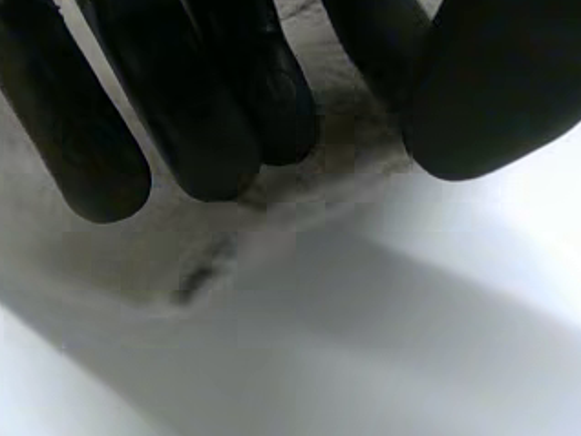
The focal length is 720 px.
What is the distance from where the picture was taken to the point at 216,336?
0.200m

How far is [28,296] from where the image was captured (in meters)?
0.226

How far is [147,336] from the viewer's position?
0.205 metres

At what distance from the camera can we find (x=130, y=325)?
20.9 cm
